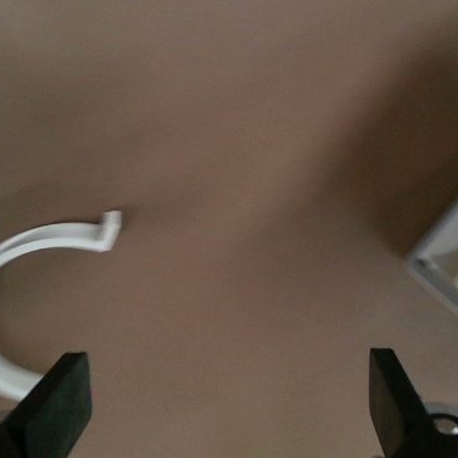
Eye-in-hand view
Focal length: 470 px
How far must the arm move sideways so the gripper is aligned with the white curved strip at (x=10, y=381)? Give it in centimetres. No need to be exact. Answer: 20 cm to the left, more or less.
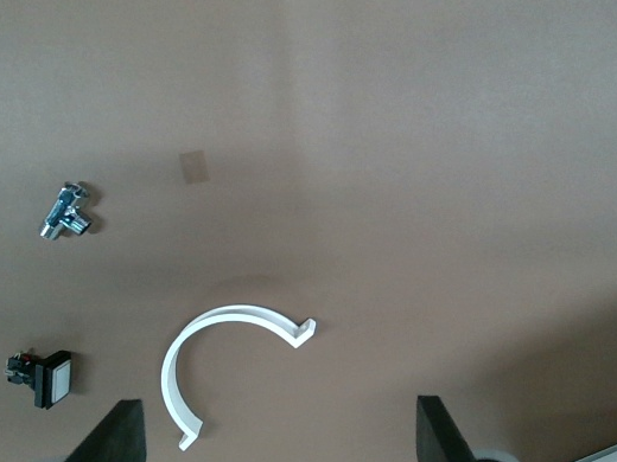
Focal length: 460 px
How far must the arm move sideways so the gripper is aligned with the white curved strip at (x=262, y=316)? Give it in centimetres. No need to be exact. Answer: 4 cm to the left, more or less.
